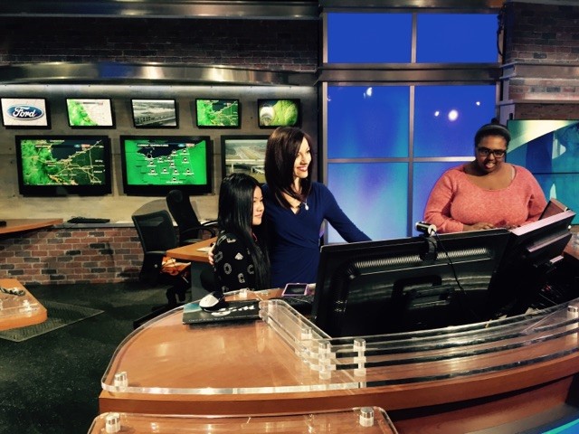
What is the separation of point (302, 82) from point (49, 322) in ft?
12.5

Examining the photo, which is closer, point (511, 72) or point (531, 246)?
point (531, 246)

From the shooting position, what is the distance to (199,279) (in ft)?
13.0

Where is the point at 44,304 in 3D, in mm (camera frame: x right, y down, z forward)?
(-2578, 920, 5105)

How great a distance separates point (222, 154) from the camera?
19.7ft

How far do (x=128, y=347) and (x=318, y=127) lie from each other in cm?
488

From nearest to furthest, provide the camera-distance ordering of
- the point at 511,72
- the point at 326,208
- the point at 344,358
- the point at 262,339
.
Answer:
the point at 344,358 < the point at 262,339 < the point at 326,208 < the point at 511,72

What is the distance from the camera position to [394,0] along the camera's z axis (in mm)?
5391

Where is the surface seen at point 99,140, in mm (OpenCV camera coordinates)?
(-2299, -927, 5879)

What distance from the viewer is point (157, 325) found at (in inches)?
63.4

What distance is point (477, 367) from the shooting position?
1226mm

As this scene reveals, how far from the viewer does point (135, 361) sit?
1.32 m

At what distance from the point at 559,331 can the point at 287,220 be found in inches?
47.2

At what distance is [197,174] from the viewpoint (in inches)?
236

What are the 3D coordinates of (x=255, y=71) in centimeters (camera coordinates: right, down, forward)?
(-39, -165, 552)

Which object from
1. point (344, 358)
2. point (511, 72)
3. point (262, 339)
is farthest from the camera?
point (511, 72)

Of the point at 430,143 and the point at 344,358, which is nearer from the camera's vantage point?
the point at 344,358

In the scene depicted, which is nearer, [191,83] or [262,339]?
[262,339]

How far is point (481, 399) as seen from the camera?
50.0 inches

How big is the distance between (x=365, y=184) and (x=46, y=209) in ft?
12.9

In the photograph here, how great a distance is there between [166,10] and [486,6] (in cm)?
362

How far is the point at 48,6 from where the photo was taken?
550 cm

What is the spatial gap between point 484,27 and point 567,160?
5.93ft
